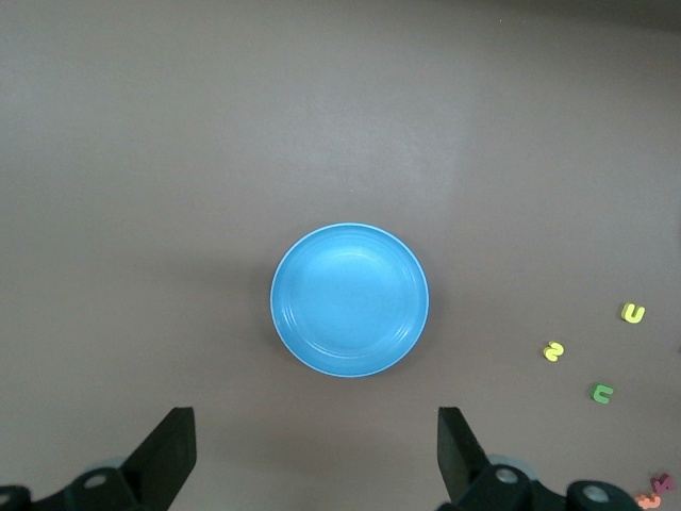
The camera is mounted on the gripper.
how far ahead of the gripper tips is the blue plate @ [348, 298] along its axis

around 371 mm

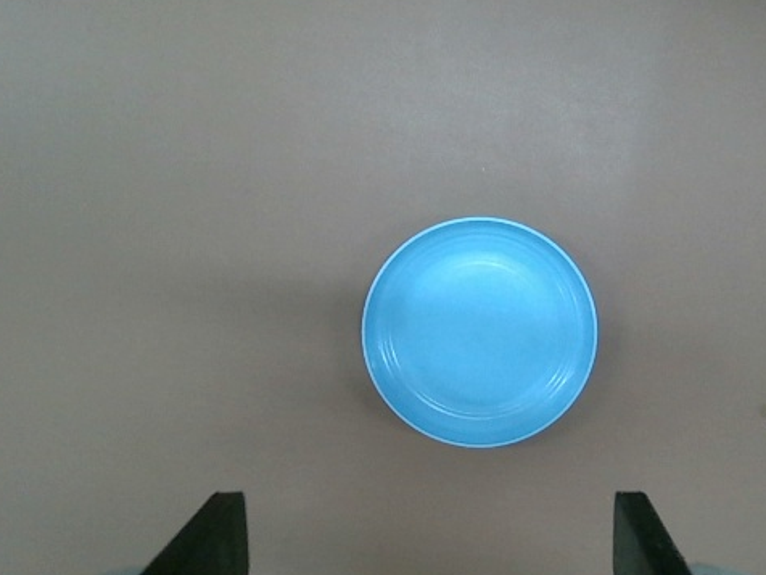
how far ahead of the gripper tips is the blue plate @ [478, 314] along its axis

around 379 mm

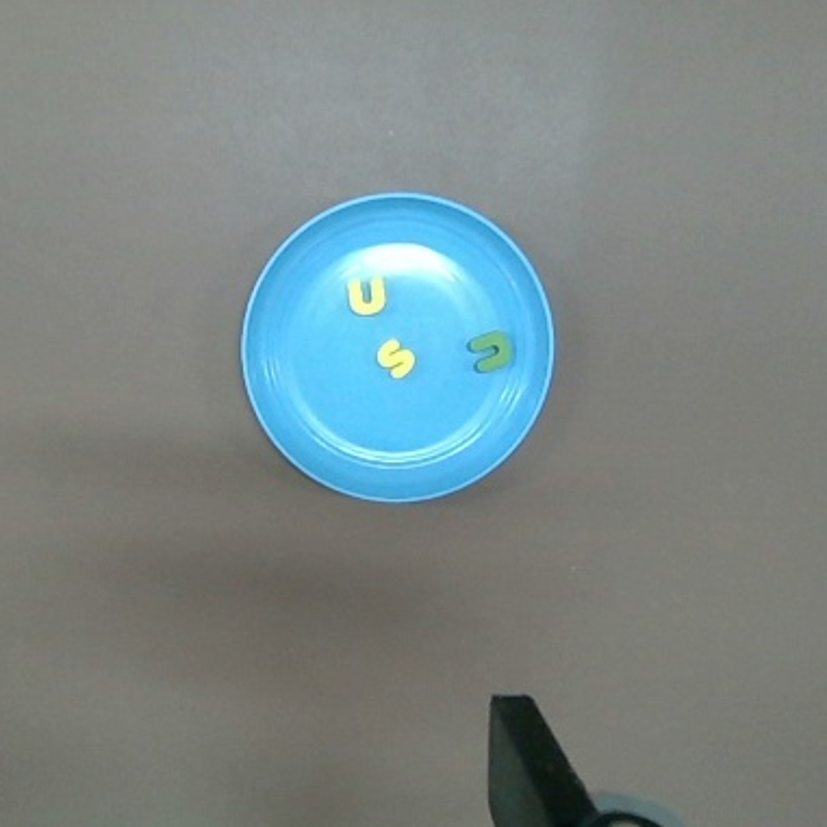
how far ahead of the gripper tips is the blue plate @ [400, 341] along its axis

around 396 mm

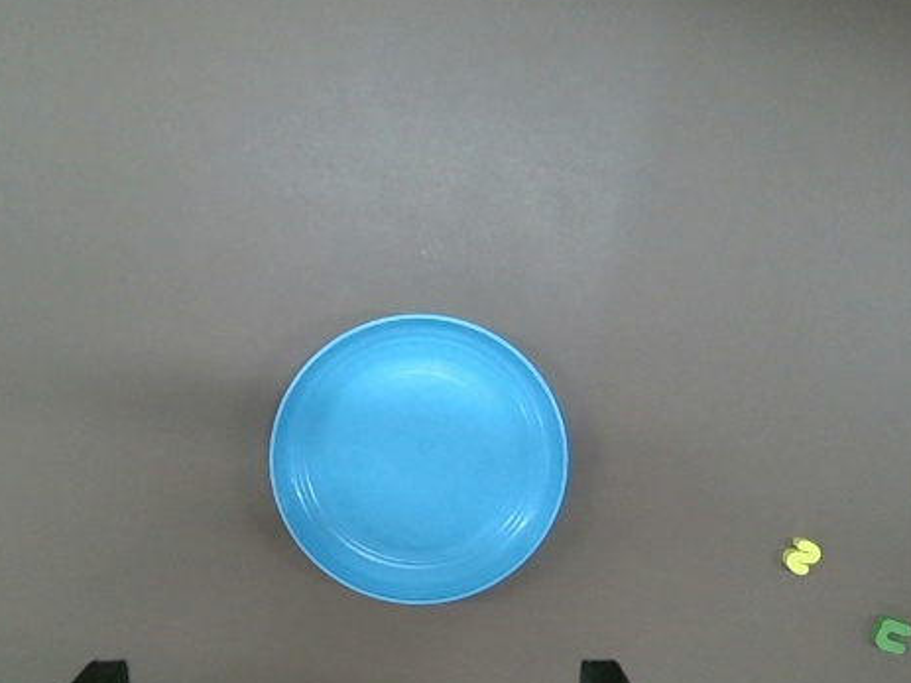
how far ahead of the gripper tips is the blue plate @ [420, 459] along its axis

around 361 mm

